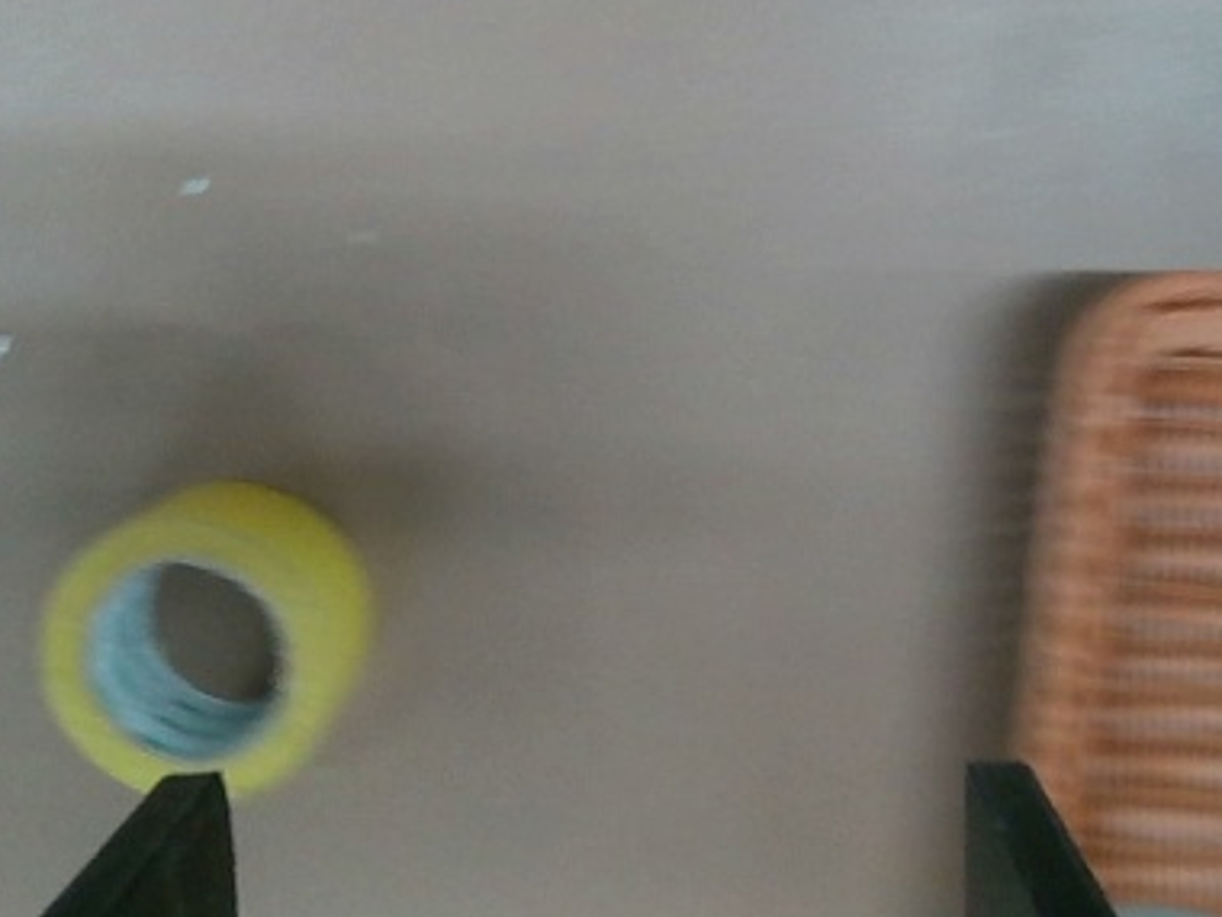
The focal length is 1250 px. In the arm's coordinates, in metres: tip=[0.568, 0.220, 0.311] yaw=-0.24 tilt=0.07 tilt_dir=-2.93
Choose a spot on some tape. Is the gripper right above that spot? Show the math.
Tape: at (120, 703)
Where the gripper would land: (697, 375)
Error right in the picture ≈ -0.207 m
Error up in the picture ≈ -0.109 m
Picture right, in the arm's axes = (cos(yaw), sin(yaw)) = (cos(-0.24), sin(-0.24)) = (0.971, -0.238)
Picture up, in the arm's axes = (-sin(yaw), cos(yaw)) = (0.238, 0.971)
Move = error right × picture right + error up × picture up = -0.207 × (0.971, -0.238) + (-0.109) × (0.238, 0.971) = (-0.227, -0.057) m
New position = tip + move = (0.568, 0.220) + (-0.227, -0.057) = (0.341, 0.163) m
Length of the move = √((-0.227)² + (-0.057)²) = 0.234 m
Lined up (within 0.02 m)? 0.234 ≥ 0.02, so no
